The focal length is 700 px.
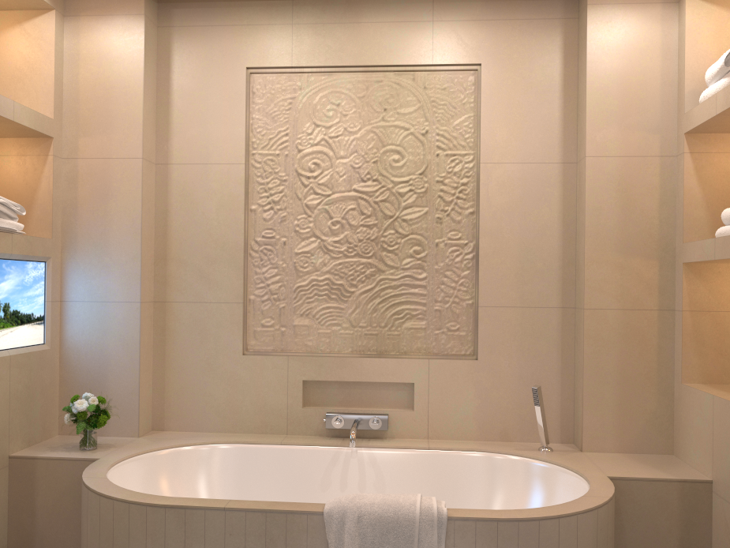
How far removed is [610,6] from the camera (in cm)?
297

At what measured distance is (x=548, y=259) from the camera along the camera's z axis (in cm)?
311

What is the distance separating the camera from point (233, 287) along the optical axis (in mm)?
3213

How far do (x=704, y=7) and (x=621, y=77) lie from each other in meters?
0.40

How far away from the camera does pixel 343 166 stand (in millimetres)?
3215

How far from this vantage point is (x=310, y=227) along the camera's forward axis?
3.22 meters

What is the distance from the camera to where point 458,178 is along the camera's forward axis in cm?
318

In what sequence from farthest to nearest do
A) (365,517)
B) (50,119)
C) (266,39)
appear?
1. (266,39)
2. (50,119)
3. (365,517)

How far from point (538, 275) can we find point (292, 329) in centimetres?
114

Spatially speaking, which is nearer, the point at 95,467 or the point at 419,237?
the point at 95,467

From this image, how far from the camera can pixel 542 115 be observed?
3.13 m

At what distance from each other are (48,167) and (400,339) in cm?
173

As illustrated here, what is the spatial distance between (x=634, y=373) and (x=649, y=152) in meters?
0.93

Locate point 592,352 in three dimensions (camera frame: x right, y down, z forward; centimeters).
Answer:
(95, 33, 294)

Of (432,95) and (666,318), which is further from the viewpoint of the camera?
(432,95)

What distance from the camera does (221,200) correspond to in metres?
3.23

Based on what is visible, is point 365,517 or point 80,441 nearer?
point 365,517

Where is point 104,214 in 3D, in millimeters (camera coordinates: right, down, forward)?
(-1162, -266, 3109)

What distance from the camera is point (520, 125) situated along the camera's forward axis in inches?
123

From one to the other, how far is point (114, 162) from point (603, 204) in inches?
84.0

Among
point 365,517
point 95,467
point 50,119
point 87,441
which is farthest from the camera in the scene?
point 50,119

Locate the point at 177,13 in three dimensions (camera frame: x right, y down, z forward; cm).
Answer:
(-87, -121, 326)

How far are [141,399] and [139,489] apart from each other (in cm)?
47
